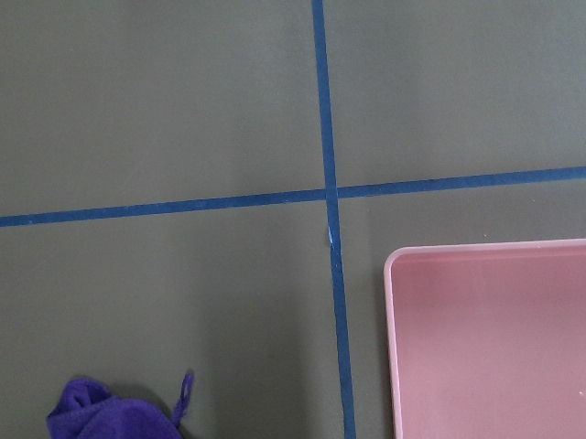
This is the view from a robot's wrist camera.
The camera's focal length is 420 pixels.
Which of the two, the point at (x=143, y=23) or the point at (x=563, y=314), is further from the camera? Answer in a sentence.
Of the point at (x=143, y=23) and the point at (x=563, y=314), the one farther from the camera is the point at (x=143, y=23).

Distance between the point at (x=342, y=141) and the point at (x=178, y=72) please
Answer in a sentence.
Measured point to point, the point at (x=342, y=141) and the point at (x=178, y=72) are 0.171 m apart.

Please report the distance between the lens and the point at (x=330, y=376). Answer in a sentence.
The z-distance from the camera to the point at (x=330, y=376) is 0.364 m.

